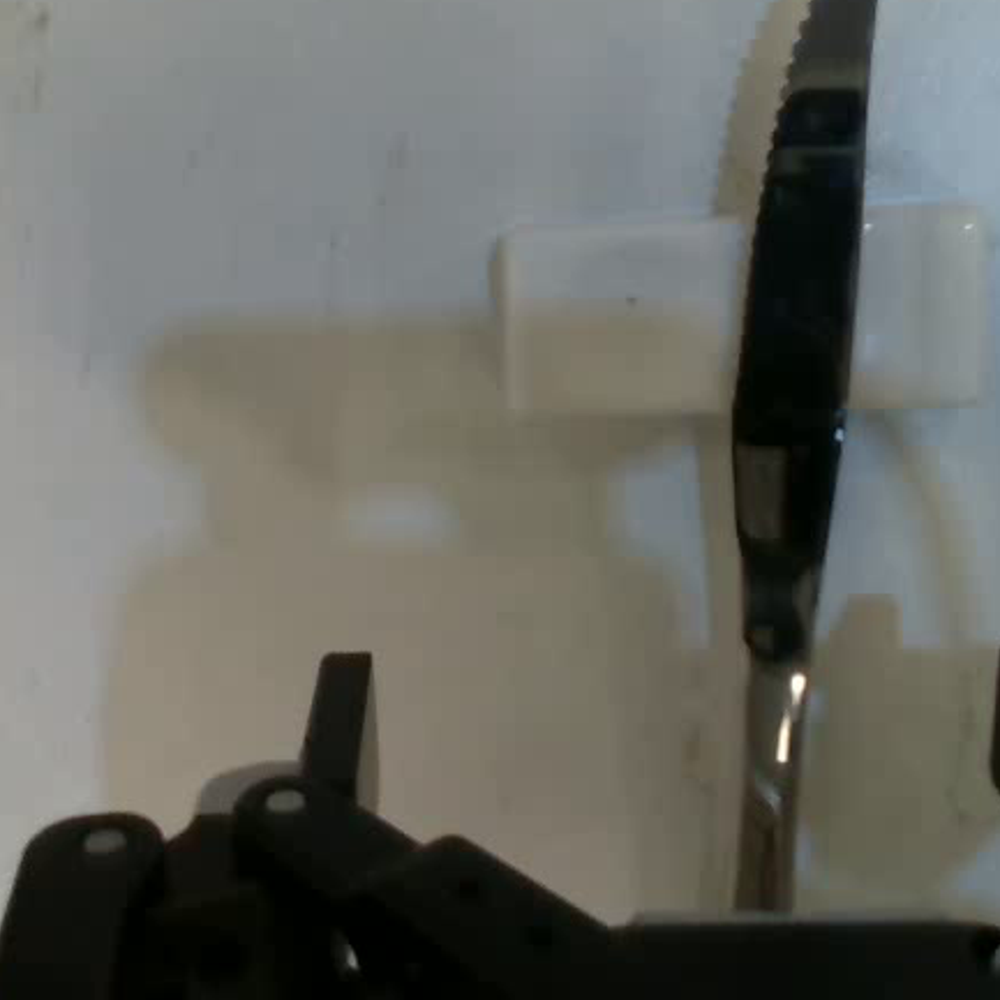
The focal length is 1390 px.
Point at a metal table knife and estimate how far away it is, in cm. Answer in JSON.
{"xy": [809, 215], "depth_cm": 22.1}
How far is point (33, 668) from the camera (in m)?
0.267
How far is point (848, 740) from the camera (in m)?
0.243
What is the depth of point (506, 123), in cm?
24.3
